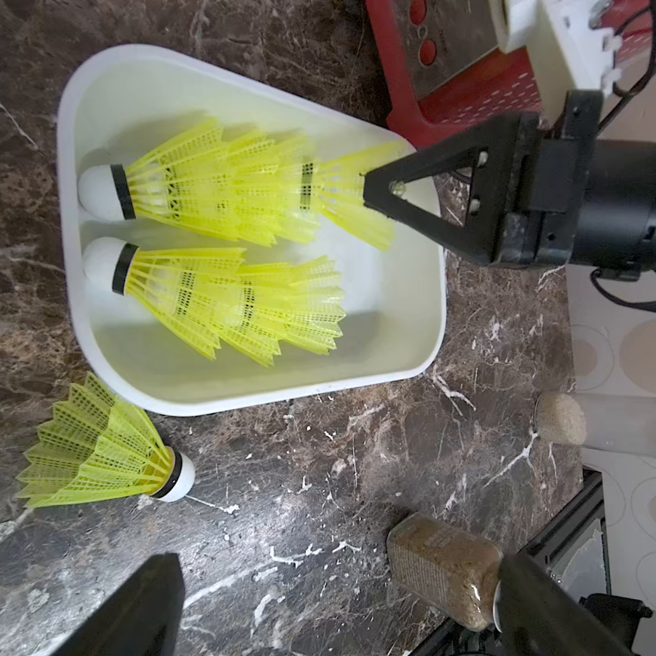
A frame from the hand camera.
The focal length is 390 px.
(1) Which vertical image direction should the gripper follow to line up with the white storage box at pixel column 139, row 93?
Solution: Up.
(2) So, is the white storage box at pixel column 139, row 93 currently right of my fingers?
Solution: No.
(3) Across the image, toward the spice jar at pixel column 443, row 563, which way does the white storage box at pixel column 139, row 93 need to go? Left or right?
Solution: Right.
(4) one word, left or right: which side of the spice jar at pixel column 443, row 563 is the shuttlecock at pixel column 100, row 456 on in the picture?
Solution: Left.
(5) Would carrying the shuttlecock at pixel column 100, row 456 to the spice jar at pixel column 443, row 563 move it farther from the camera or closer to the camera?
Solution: Farther.
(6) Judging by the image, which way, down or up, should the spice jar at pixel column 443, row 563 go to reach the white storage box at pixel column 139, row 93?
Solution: Up.
